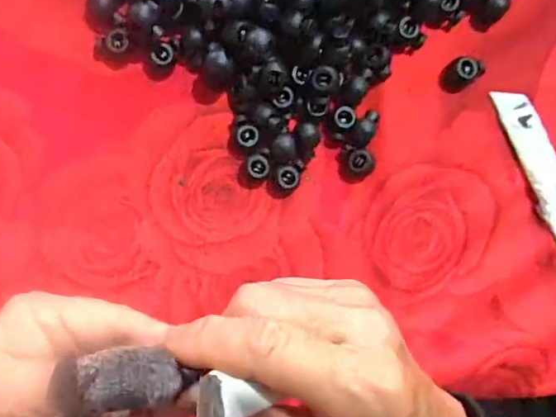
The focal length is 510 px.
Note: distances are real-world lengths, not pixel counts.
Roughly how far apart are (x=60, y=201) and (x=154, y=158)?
2.16 inches

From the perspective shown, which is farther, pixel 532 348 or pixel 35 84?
pixel 532 348

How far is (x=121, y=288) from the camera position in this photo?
261mm

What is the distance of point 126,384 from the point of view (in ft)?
0.57

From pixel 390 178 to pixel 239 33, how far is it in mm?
111

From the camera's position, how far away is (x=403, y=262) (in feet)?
0.94

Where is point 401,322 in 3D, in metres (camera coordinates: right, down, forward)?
(0.068, 0.063, 0.282)

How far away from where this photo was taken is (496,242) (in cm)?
29.6

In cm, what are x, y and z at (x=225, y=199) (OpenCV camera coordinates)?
(-3.0, -0.5, 28.0)

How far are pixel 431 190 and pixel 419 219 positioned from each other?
1.7 centimetres

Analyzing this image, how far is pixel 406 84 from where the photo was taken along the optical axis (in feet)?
0.96

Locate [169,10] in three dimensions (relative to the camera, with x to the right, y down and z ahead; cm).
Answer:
(-5.6, -10.1, 26.6)

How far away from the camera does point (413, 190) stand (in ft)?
0.95

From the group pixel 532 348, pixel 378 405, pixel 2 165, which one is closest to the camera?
pixel 378 405

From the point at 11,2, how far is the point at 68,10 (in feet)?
0.10

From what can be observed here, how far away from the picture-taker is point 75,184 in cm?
26.5

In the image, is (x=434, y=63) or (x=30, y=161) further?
(x=434, y=63)

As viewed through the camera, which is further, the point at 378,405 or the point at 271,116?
the point at 271,116

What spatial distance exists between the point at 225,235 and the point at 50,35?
13.9cm

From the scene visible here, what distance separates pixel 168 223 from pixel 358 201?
0.11 meters

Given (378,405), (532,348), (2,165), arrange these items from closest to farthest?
(378,405) < (2,165) < (532,348)

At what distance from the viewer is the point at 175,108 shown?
277mm

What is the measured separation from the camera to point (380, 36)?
0.916 ft
